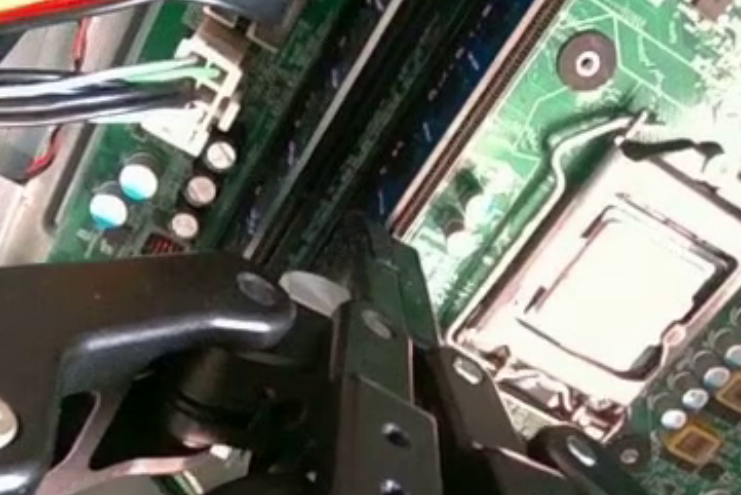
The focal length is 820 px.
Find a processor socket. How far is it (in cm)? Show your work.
Pixel: (594, 307)
Edge pixels: (535, 375), (700, 184)
Size in the image = √((700 − 535)² + (375 − 184)²) = 252 px
Physical size ≈ 5.7 cm
Depth = focal length × physical size ÷ size in the image = 820 × 5.7 ÷ 252 = 18.5 cm
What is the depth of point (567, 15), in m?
0.159
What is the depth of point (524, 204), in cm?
17.9
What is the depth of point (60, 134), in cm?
18.0
